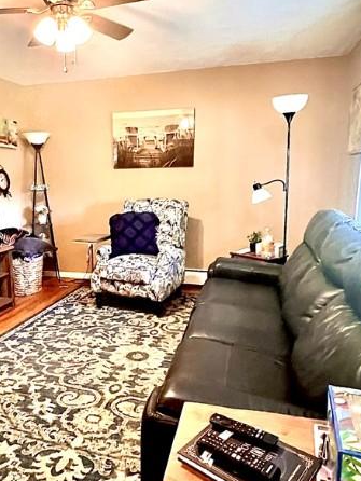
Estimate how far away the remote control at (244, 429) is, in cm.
95.1
